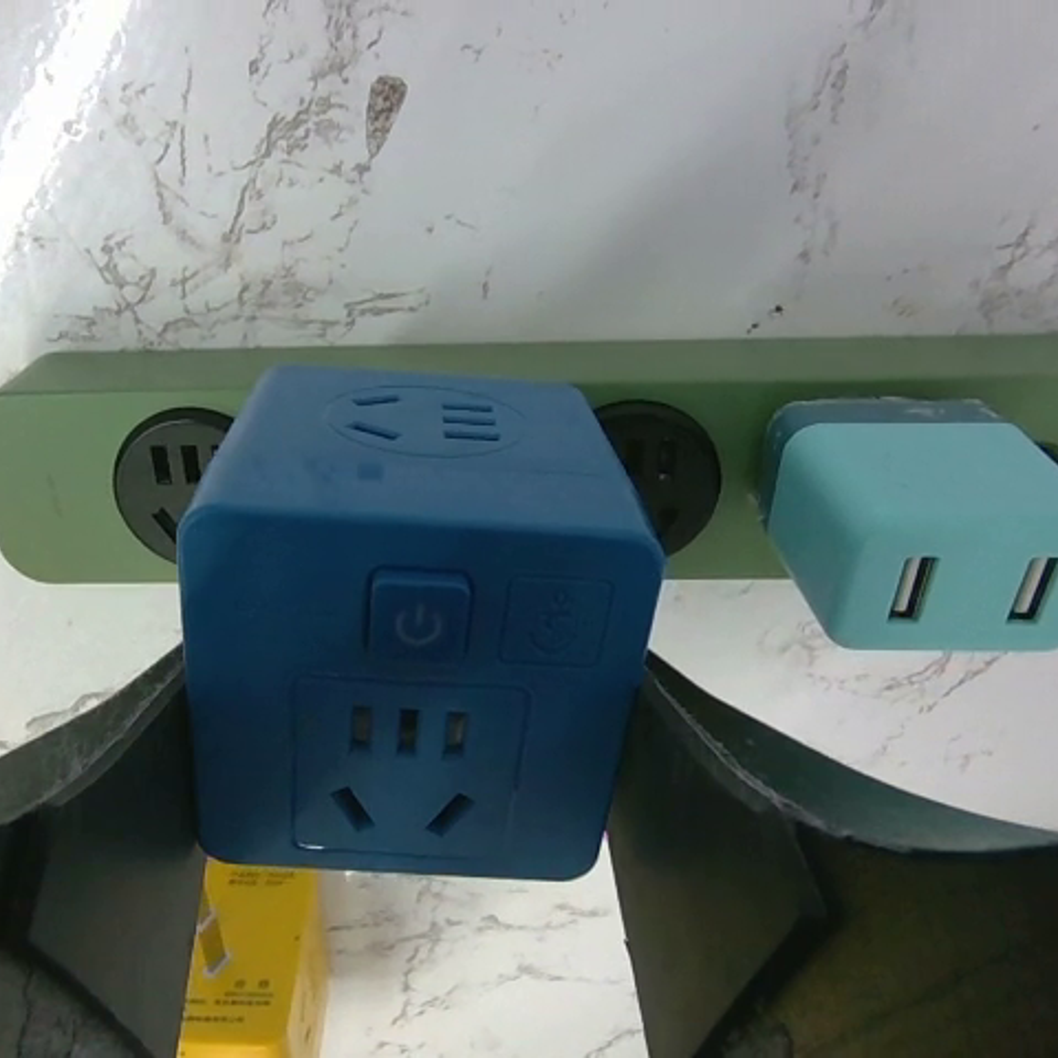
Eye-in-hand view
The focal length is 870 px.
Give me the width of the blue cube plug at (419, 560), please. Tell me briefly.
Around 5.7 cm across.
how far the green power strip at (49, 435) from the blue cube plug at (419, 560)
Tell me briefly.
Roughly 11.1 cm.
